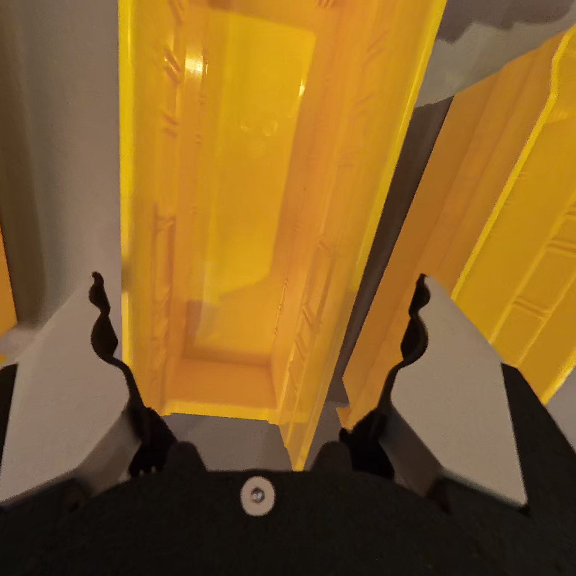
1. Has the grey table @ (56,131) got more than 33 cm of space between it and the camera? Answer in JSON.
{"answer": false}
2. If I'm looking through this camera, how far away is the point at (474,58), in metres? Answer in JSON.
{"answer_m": 0.23}
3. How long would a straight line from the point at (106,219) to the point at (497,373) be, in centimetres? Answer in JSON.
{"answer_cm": 26}
